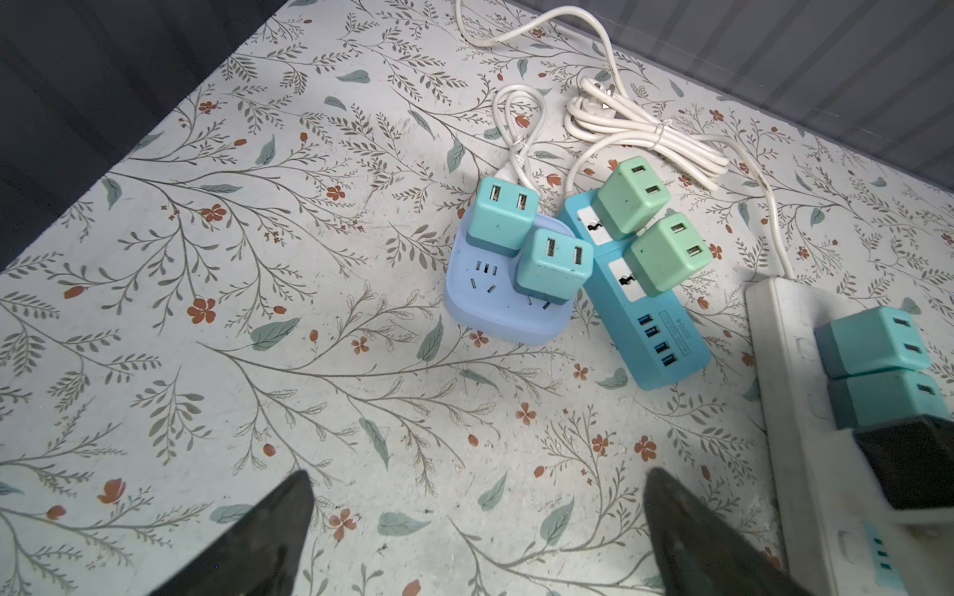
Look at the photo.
Which way does the white power strip located at (x=826, y=485) slide in the picture if it's pulled away from the blue power strip located at (x=661, y=344), left or right?
Right
Which sideways error, left or right from the camera's view, does the white power strip located at (x=826, y=485) have when the gripper is the reference?
Right
